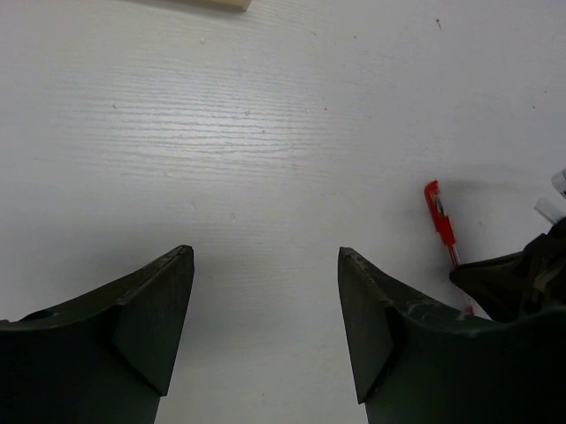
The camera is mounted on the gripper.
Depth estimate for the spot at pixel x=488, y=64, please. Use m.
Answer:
0.337
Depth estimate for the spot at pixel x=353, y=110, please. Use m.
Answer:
0.300
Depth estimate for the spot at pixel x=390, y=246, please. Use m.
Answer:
0.325
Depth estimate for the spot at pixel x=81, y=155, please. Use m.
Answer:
0.243
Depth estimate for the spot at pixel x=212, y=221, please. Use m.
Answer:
0.274
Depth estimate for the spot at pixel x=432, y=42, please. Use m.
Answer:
0.317
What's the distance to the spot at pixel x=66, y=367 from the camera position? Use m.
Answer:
0.062
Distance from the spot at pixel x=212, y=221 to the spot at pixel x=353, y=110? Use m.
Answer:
0.153
